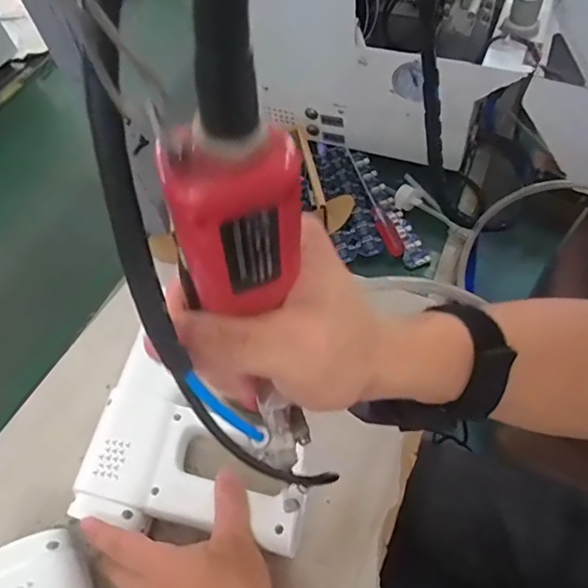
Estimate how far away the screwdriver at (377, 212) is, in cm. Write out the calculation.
Edge pixels: (346, 152), (401, 258)
Physical size parallel to the image plane ≈ 13.8 cm
Apparent size = √((401 − 346)² + (258 − 152)²) = 119 px
Focal length ≈ 500 px
Depth = focal length × physical size ÷ apparent size = 500 × 13.8 ÷ 119 = 58.0 cm
